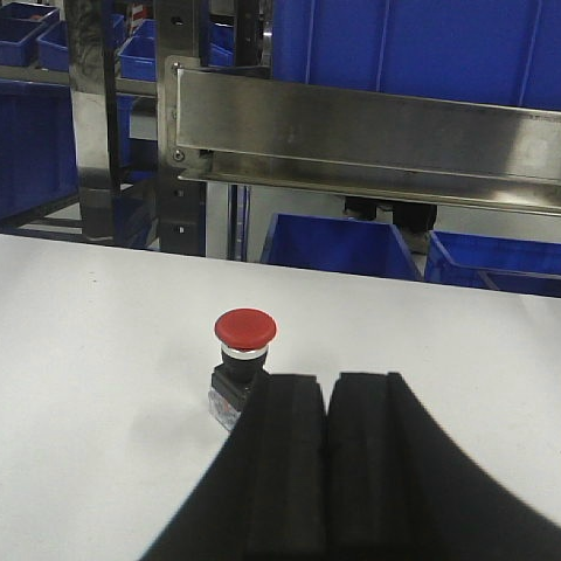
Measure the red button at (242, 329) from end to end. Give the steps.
Actual span ≈ 3.7 cm
Edge pixels: (215, 329), (276, 329)
Apparent span = 276 − 215 = 61 px
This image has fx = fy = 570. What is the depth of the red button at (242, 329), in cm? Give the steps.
Depth = focal length × actual span / apparent span = 570 × 3.7 / 61 = 34.6 cm
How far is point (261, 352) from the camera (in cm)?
35.3
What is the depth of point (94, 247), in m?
0.556
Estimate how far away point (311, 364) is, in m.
0.436
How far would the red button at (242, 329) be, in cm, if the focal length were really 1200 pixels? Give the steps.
Depth = focal length × actual span / apparent span = 1200 × 3.7 / 61 = 72.8 cm
